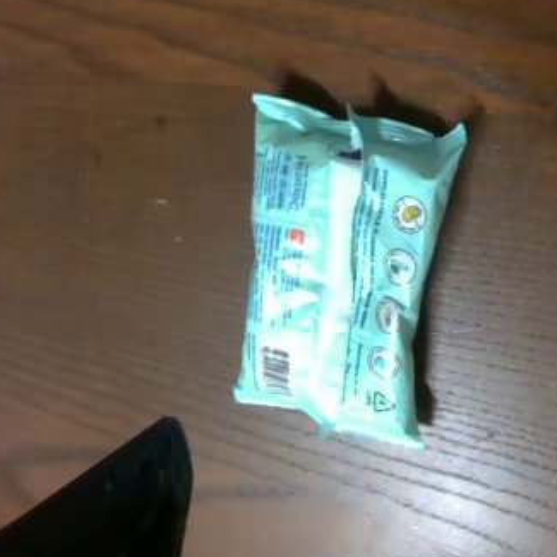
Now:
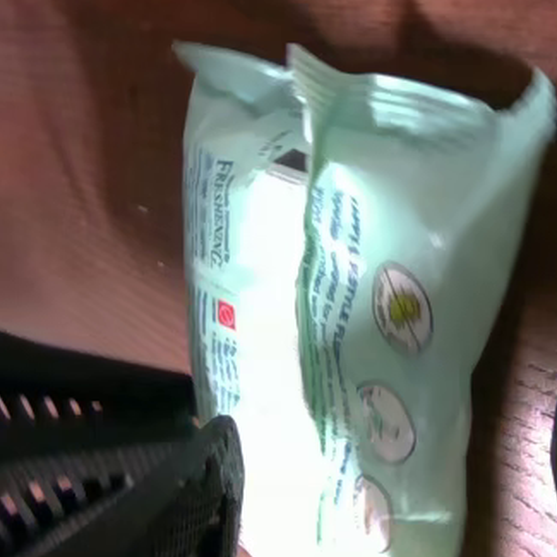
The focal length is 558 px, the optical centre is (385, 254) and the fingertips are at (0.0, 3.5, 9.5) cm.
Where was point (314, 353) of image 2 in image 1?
[356, 246]
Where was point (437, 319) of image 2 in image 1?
[422, 217]
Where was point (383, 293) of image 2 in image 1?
[399, 210]
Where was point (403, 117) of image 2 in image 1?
[397, 137]
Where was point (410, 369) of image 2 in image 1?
[413, 240]
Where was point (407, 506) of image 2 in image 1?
[408, 305]
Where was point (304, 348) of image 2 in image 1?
[352, 245]
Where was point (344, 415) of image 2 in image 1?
[370, 275]
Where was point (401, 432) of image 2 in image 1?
[409, 268]
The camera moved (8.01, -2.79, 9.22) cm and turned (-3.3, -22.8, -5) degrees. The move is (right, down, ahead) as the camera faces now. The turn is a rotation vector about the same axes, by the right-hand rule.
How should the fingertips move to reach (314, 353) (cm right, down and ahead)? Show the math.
Same point in image 1: (356, 246)
Lens distortion: small
Corrected for the turn = (356, 246) rotated by (3.3, 22.8, 5) degrees = (589, 219)
Shift in x = 589 - 314 = 275 px
Pixels from centre = 589 - 385 = 204 px
Depth = (focal length * move right - pixels from centre * move ahead) / shift = (558 * 8.01 - 204 * 9.22) / 275 = (4469.58 - 1880.88) / 275 = 2588.7 / 275 = 9.4 cm
Right of the camera = (x - centre x) * depth / focal length = (314 - 385) * 9.4 / 558 = -1.2 cm
Down from the camera = (y - centre y) * depth / focal length = (353 - 254) * 9.4 / 558 = 1.7 cm
From the fingertips = (right, down, depth) - fingertips = (-1.2, 1.7, 9.4) - (0.0, 3.5, 9.5) = (-1.2, -1.8, -0.1) cm
Between the fingers? maybe
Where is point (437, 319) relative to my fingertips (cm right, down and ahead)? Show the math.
Same point in image 1: (422, 217)
Lens distortion: small
Corrected for the turn = (422, 217) rotated by (3.3, 22.8, 5) degrees = (670, 192)
Shift in x = 670 - 437 = 233 px
Pixels from centre = 670 - 385 = 285 px
Depth = (focal length * move right - pixels from centre * move ahead) / shift = (558 * 8.01 - 285 * 9.22) / 233 = (4469.58 - 2627.7) / 233 = 1841.88 / 233 = 7.9 cm
Right of the camera = (x - centre x) * depth / focal length = (437 - 385) * 7.9 / 558 = 0.7 cm
Down from the camera = (y - centre y) * depth / focal length = (319 - 254) * 7.9 / 558 = 0.9 cm
From the fingertips = (right, down, depth) - fingertips = (0.7, 0.9, 7.9) - (0.0, 3.5, 9.5) = (0.7, -2.6, -1.6) cm
Between the fingers? no
